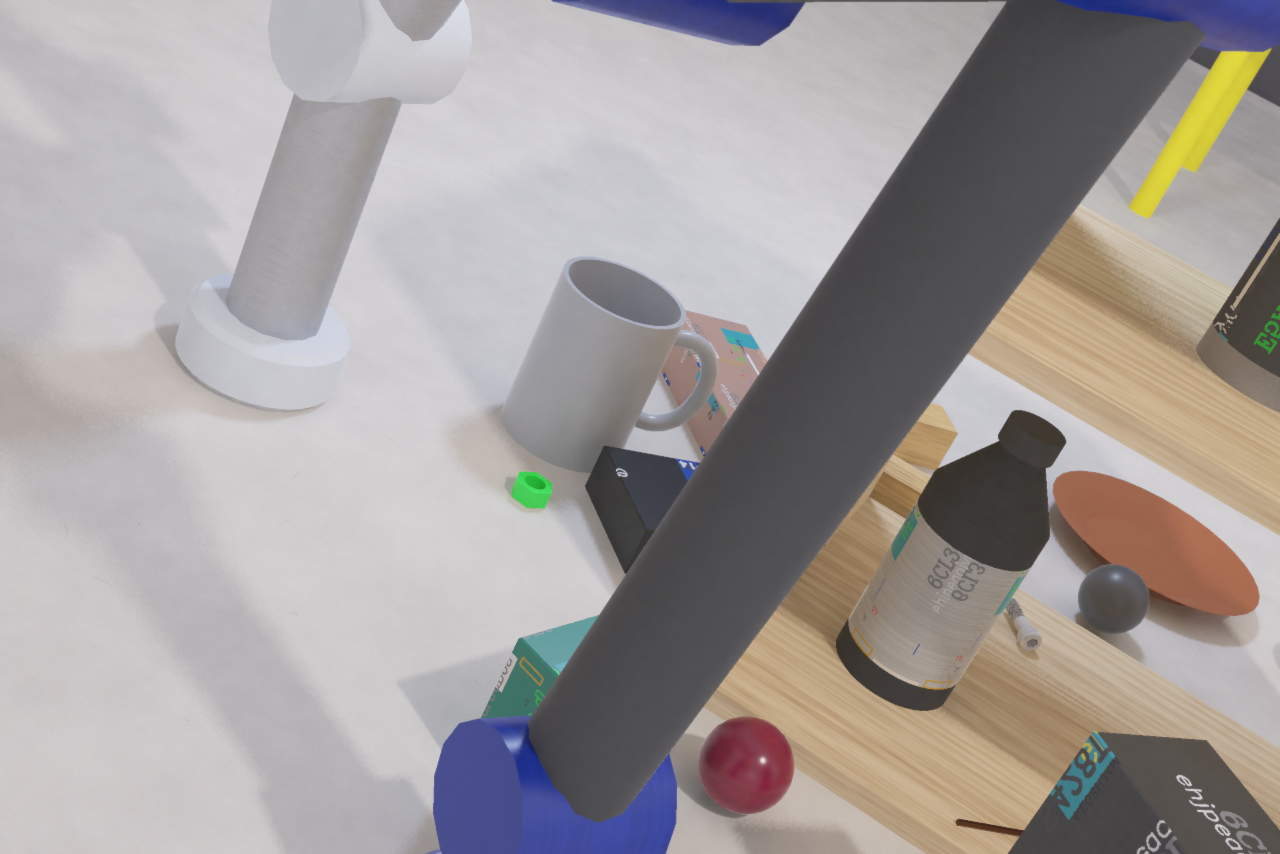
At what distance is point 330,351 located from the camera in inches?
34.80

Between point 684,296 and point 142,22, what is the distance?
449 mm

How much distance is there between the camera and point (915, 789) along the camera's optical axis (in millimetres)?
806

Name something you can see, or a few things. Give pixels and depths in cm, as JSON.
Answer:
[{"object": "ball", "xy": [1113, 599], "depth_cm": 102.6}, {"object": "mug", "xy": [600, 365], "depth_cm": 92.1}]

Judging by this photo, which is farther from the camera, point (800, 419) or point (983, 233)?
point (800, 419)

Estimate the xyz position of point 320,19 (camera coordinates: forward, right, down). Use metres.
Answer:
(0.789, -0.149, -0.190)

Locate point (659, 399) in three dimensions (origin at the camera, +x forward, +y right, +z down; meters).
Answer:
(1.074, 0.012, -0.017)

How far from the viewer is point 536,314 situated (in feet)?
3.626

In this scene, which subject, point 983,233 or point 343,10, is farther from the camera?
point 343,10

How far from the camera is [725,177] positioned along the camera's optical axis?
1.494 metres

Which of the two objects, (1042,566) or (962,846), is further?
(1042,566)

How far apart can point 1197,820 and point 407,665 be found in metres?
0.342

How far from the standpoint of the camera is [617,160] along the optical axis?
1.417m

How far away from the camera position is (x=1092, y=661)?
0.986m

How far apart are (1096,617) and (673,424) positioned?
0.288 metres

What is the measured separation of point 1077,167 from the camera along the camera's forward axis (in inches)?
15.90

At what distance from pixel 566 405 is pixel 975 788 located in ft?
0.976

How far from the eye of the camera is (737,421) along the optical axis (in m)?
0.473
